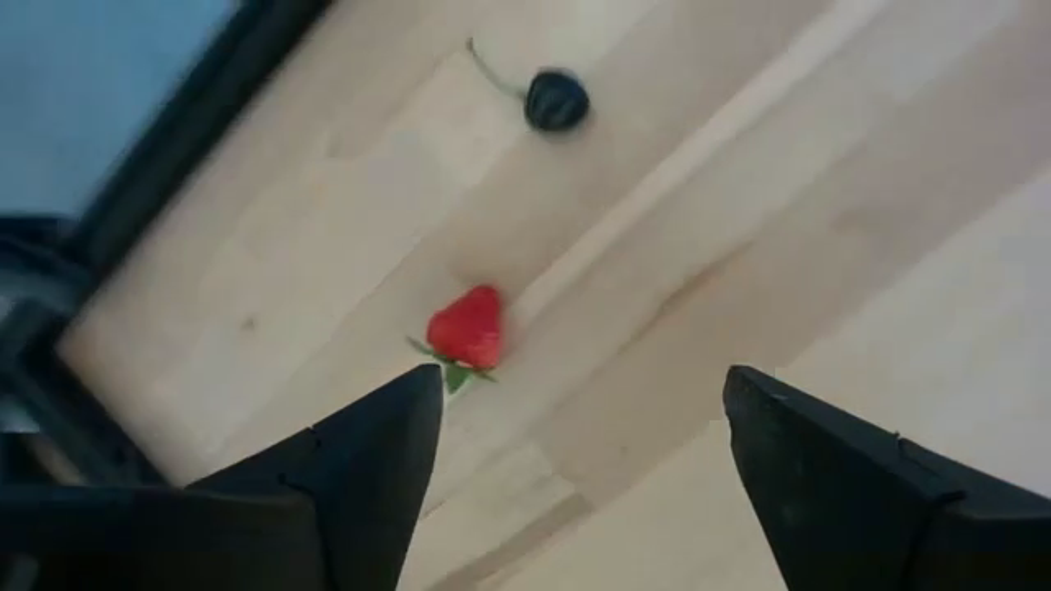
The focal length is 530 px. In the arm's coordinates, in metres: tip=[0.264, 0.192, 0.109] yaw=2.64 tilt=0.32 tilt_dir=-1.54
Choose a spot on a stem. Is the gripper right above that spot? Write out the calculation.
Stem: at (495, 77)
Spot straight below the gripper: (601, 324)
Gap right in the image ≈ -0.044 m
Gap up in the image ≈ 0.103 m
Image right, in the arm's axes = (cos(yaw), sin(yaw)) = (cos(2.64), sin(2.64)) = (-0.877, 0.481)
Image up, in the arm's axes = (-sin(yaw), cos(yaw)) = (-0.481, -0.877)
Move = gap right × image right + gap up × image up = -0.044 × (-0.877, 0.481) + 0.103 × (-0.481, -0.877) = (-0.011, -0.111) m
Goal = tip + move = (0.264, 0.192) + (-0.011, -0.111) = (0.253, 0.081) m
Length of the move = √((-0.011)² + (-0.111)²) = 0.112 m
Lined up (within 0.02 m)? 0.112 ≥ 0.02, so no
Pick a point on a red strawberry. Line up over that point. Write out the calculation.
Red strawberry: at (468, 329)
Spot straight below the gripper: (601, 324)
Gap right in the image ≈ -0.051 m
Gap up in the image ≈ 0.000 m
Image right, in the arm's axes = (cos(yaw), sin(yaw)) = (cos(2.64), sin(2.64)) = (-0.877, 0.481)
Image up, in the arm's axes = (-sin(yaw), cos(yaw)) = (-0.481, -0.877)
Move = gap right × image right + gap up × image up = -0.051 × (-0.877, 0.481) + 0.000 × (-0.481, -0.877) = (0.045, -0.025) m
Goal = tip + move = (0.264, 0.192) + (0.045, -0.025) = (0.309, 0.167) m
Length of the move = √(0.045² + (-0.025)²) = 0.051 m
Lined up before the move (within 0.02 m)? 0.051 ≥ 0.02, so no
